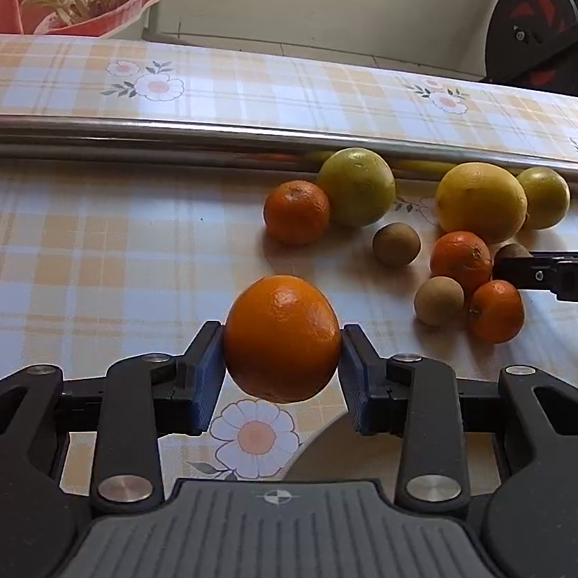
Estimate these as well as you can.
Prompt: Not the length, the width: how wide is the green-yellow citrus, in millimetres?
Response: 42

Prompt: Does a 50 millimetres opening suffice to grasp the mandarin across its width?
Response: yep

Prompt: From the camera, how far is the green-yellow citrus, in millimetres?
Response: 302

Prompt: what's the real distance the long metal pole at (78,138) to the green-yellow citrus at (356,185)
Use millimetres.
Response: 169

Prompt: How much is the distance from the exercise bike at (569,18) to the checked tablecloth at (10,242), in millimetres?
Response: 1284

